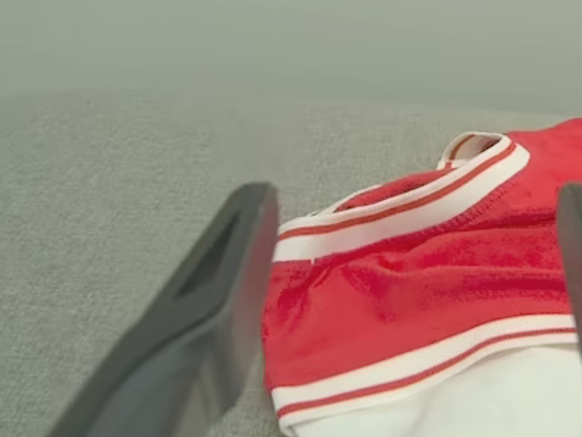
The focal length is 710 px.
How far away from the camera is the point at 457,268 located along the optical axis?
27.6 centimetres

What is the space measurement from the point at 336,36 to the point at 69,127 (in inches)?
15.63

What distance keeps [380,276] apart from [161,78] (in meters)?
0.594

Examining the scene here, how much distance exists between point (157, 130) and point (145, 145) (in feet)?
0.079

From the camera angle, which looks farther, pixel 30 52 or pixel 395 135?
pixel 30 52

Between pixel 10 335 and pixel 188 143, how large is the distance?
16.6 centimetres

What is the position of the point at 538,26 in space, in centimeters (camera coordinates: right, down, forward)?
(27.0, -21.2, 73.4)

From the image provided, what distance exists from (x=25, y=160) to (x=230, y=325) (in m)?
0.368

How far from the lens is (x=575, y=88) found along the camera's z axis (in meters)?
0.766

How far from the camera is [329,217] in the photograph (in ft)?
0.970

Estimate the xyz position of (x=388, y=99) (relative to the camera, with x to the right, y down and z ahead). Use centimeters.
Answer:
(11.2, -13.8, 80.3)

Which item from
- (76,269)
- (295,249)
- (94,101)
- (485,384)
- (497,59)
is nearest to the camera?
(485,384)

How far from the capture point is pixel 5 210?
1.224ft

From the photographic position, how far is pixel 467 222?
291 mm

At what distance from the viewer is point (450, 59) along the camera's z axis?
76.9cm

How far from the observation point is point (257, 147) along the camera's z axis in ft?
1.368

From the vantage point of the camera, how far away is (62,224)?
0.357m

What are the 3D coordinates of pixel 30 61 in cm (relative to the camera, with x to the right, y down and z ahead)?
(-29.6, -18.2, 84.0)

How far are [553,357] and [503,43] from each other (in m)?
0.582

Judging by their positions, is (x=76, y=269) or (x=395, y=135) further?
(x=395, y=135)

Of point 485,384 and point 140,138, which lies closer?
point 485,384

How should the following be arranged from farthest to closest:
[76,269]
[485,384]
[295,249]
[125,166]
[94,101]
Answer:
[94,101]
[125,166]
[76,269]
[295,249]
[485,384]

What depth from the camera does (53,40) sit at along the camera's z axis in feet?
2.695
